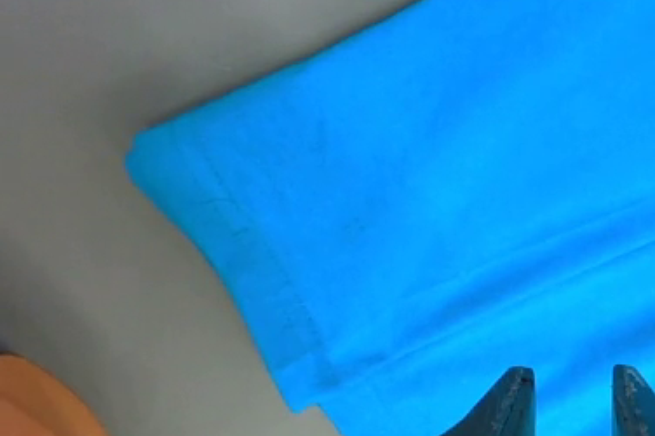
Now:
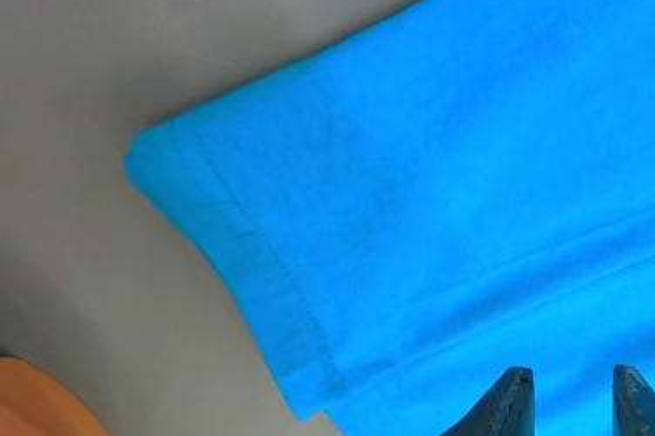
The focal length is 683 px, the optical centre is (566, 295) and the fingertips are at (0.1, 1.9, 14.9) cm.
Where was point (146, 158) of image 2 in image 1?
[146, 157]
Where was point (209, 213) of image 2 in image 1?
[206, 210]
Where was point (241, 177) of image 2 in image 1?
[237, 175]
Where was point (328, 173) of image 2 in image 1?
[319, 172]
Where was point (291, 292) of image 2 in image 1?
[285, 287]
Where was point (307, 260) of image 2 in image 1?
[300, 257]
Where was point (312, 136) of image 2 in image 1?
[304, 137]
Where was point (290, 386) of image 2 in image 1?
[284, 379]
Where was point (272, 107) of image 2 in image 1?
[266, 108]
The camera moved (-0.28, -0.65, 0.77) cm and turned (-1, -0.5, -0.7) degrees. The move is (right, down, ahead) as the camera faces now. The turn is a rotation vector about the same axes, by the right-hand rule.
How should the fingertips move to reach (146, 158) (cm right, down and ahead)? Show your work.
Match in image 1: (146, 157)
Lens distortion: small
With the camera's turn undone = (146, 157) rotated by (1, 0.5, 0.7) degrees = (154, 140)
Disparity in y = 140 - 158 = -18 px
Pixels from centre = 140 - 295 = -155 px
Depth = (focal length * move down - pixels from centre * move ahead) / disparity = (683 * (-0.65) - (-155) * 0.77) / (-18) = (-443.95 - (-119.35)) / (-18) = -324.6 / (-18) = 18.0 cm
Right of the camera ≈ -11.2 cm
Down from the camera ≈ -3.7 cm
From the fingertips = (right, down, depth) - fingertips = (-11.2, -3.7, 18.0) - (0.1, 1.9, 14.9) = (-11.3, -5.6, 3.1) cm
Between the fingers? no
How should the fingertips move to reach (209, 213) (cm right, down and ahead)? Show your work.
Match in image 1: (206, 210)
Lens distortion: small
With the camera's turn undone = (206, 210) rotated by (1, 0.5, 0.7) degrees = (214, 194)
Disparity in y = 194 - 213 = -19 px
Pixels from centre = 194 - 295 = -101 px
Depth = (focal length * move down - pixels from centre * move ahead) / disparity = (683 * (-0.65) - (-101) * 0.77) / (-19) = (-443.95 - (-77.77)) / (-19) = -366.18 / (-19) = 19.3 cm
Right of the camera = (x - centre x) * depth / focal length = (209 - 566) * 19.3 / 683 = -10.1 cm
Down from the camera = (y - centre y) * depth / focal length = (213 - 295) * 19.3 / 683 = -2.3 cm
From the fingertips = (right, down, depth) - fingertips = (-10.1, -2.3, 19.3) - (0.1, 1.9, 14.9) = (-10.2, -4.2, 4.4) cm
Between the fingers? no
